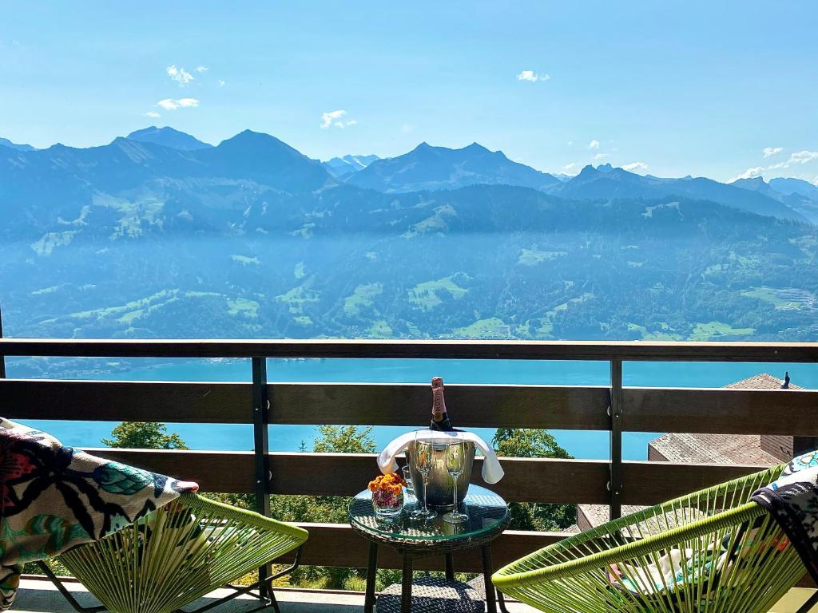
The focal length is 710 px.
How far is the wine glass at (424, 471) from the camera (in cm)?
191.7
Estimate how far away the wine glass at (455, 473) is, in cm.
191.8
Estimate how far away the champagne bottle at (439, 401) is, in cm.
208.4
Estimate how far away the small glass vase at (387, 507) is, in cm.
189.8
